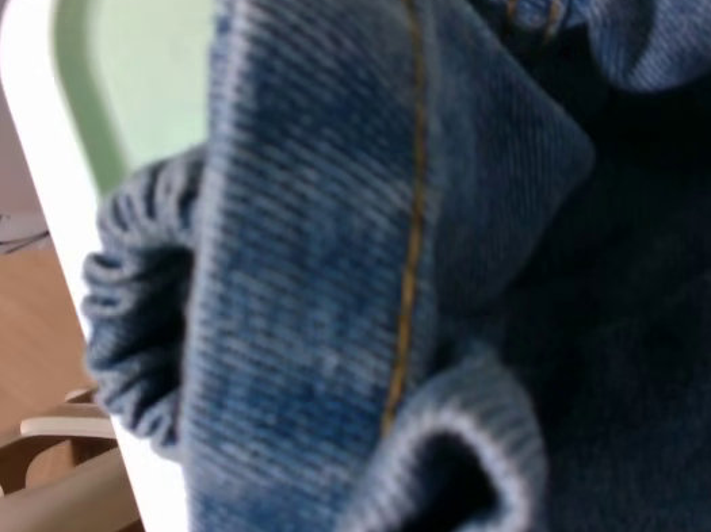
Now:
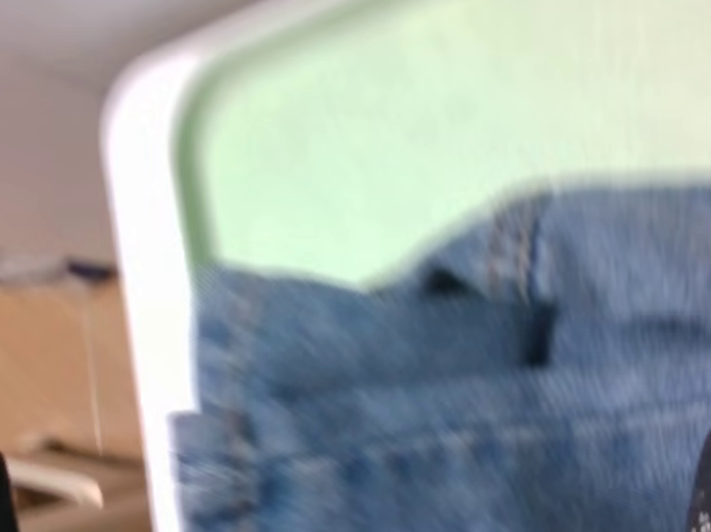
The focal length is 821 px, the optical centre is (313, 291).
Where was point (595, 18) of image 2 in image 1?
out of view
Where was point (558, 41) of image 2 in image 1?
out of view
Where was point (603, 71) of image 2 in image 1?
out of view
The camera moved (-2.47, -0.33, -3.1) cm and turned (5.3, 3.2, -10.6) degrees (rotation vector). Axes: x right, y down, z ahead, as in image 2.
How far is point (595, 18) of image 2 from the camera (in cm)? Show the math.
In image 1: out of view, so can't triangulate
Depth ≈ 22.1 cm
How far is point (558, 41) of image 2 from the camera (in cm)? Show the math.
In image 1: out of view, so can't triangulate
Depth ≈ 22.6 cm
